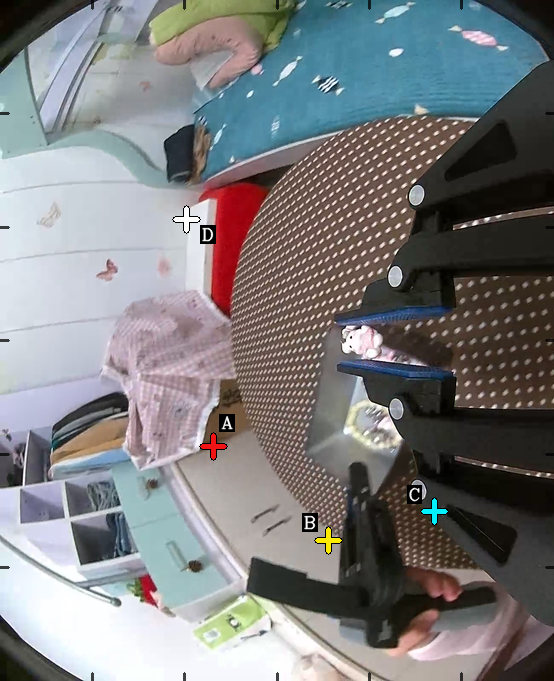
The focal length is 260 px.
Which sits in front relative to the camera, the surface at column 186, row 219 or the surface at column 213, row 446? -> the surface at column 213, row 446
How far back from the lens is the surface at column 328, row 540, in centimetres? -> about 73.6 centimetres
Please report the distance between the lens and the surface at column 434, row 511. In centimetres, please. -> about 5.3 centimetres
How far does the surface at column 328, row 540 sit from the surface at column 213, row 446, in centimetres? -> about 68.0 centimetres
